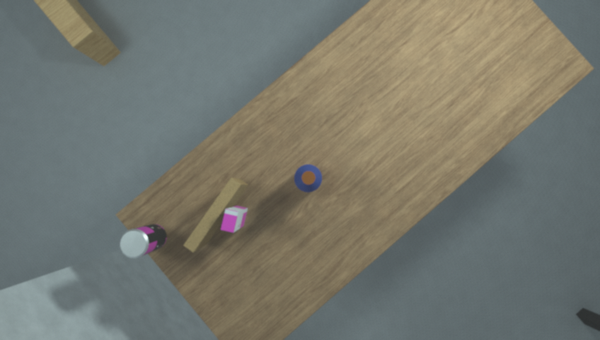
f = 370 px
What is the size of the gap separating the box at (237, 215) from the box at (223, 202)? 0.7 centimetres.
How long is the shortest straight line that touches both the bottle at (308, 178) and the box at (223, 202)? 12.0 centimetres.
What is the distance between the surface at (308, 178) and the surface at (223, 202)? 20.0 centimetres.
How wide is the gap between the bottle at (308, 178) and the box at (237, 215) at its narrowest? 13.8 centimetres.
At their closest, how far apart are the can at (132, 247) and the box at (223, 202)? 7.9 centimetres.
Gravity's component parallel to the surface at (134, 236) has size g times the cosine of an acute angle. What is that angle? 90 deg.
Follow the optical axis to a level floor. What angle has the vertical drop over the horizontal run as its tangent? 87 deg.
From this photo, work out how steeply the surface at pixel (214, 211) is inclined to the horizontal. 0 deg.
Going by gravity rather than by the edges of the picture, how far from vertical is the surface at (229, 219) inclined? 90 deg.
